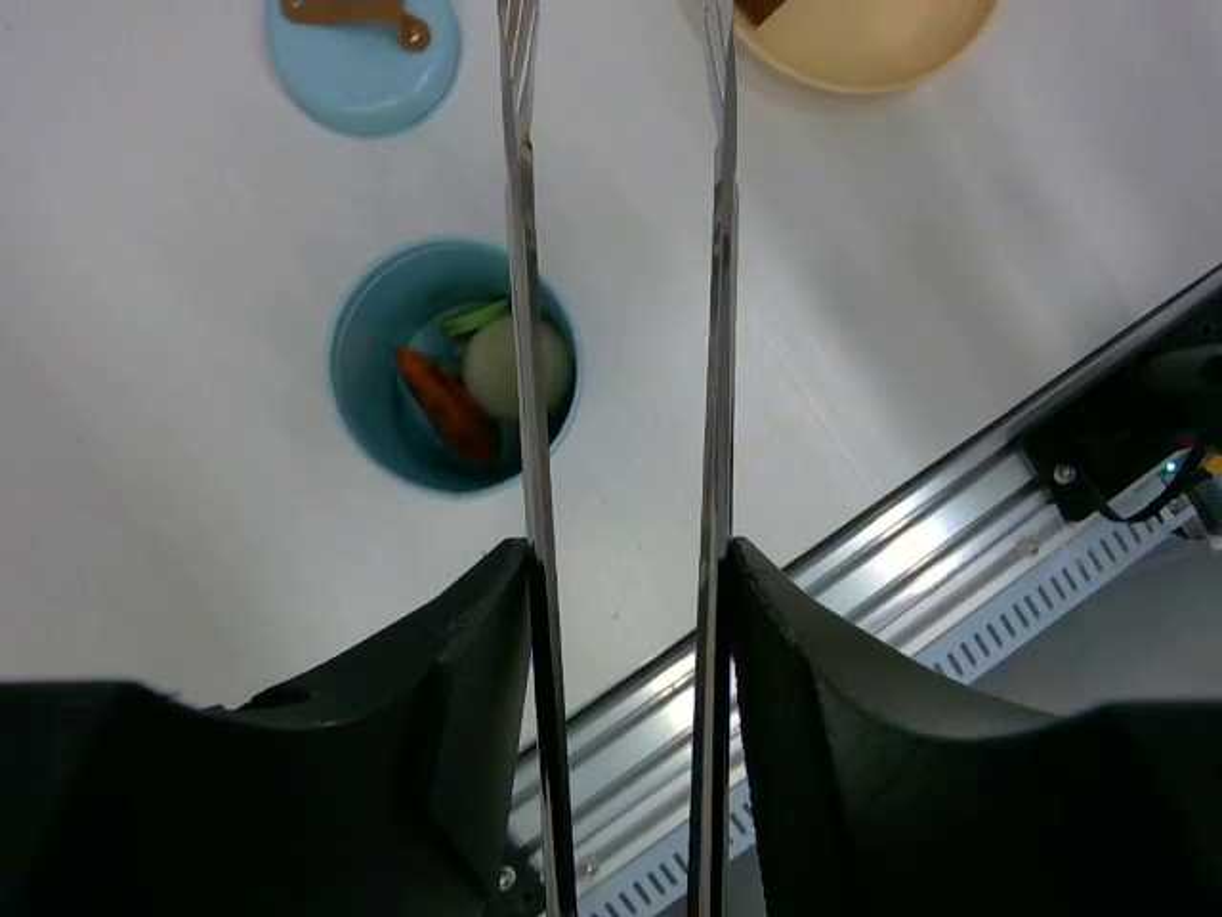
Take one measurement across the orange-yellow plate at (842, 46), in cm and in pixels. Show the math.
True span ≈ 13.6 cm
Endpoints: (747, 46), (967, 46)
Span in pixels = 967 - 747 = 220 px
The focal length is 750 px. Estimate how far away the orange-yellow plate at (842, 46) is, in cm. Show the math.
Distance = focal length · true span / span in pixels = 750 · 13.6 / 220 = 46.4 cm
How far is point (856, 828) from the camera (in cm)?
6.3
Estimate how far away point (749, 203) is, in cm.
46.6
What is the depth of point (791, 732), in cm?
8.8
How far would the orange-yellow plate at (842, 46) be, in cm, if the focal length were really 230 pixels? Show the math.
Distance = focal length · true span / span in pixels = 230 · 13.6 / 220 = 14.2 cm
